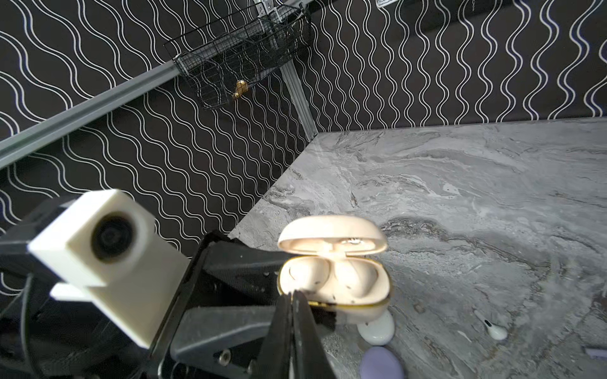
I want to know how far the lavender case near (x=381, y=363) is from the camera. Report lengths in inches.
9.9 in

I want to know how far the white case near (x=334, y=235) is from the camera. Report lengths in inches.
3.8 in

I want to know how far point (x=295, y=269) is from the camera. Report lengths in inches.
3.9 in

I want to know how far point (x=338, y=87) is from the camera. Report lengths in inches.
28.5 in

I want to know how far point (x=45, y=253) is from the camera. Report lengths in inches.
3.2 in

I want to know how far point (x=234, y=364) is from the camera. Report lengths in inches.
4.5 in

